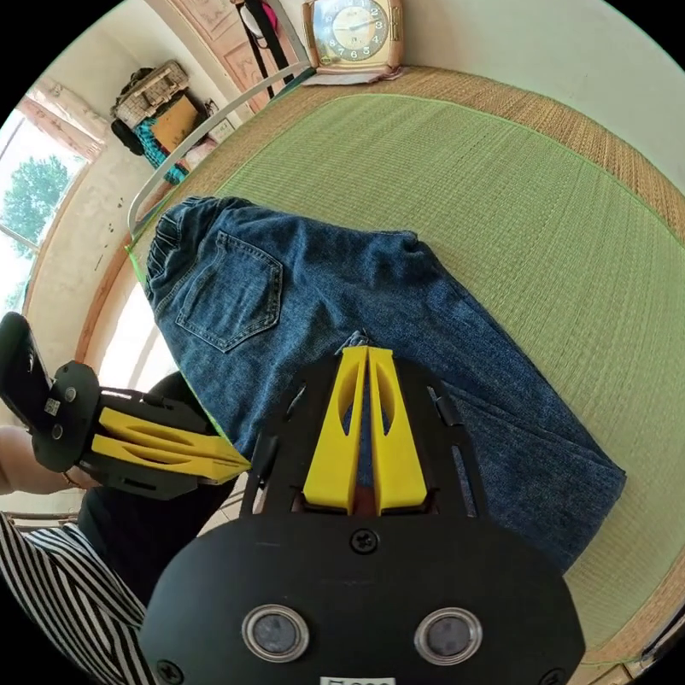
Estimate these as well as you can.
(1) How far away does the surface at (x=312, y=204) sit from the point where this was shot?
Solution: 37 cm
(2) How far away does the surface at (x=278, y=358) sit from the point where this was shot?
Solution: 28 cm
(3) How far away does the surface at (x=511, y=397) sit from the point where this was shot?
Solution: 19 cm
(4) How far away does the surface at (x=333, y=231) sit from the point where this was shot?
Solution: 29 cm
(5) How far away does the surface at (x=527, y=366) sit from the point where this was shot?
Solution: 20 cm
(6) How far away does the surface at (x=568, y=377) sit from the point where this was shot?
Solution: 19 cm
